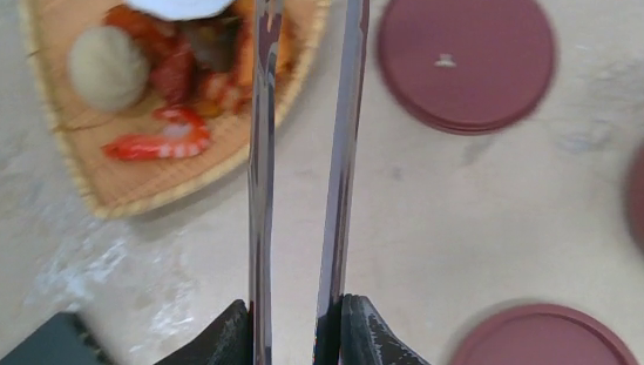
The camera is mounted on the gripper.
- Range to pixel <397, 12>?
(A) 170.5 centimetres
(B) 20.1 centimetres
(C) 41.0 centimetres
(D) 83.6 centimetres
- C
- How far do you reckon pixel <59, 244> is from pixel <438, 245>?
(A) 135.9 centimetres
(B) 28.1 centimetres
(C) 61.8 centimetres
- B
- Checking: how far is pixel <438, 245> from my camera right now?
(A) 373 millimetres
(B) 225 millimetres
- A
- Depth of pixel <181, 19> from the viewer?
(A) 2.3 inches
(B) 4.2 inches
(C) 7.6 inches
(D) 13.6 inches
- D
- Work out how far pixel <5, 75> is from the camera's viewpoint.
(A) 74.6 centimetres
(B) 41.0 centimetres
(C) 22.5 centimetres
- B
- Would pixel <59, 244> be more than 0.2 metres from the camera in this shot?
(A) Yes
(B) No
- A
